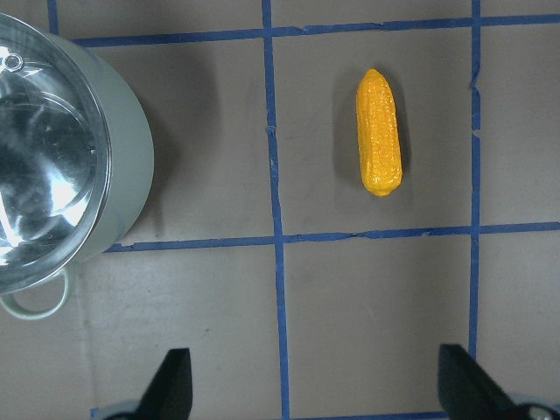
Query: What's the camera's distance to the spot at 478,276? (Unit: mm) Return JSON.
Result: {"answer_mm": 493}
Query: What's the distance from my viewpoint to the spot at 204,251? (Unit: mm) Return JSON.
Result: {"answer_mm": 488}
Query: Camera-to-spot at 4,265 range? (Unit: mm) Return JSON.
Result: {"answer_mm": 371}
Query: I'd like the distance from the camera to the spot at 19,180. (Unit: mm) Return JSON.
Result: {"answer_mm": 429}
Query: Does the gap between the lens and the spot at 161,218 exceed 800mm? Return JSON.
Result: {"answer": false}
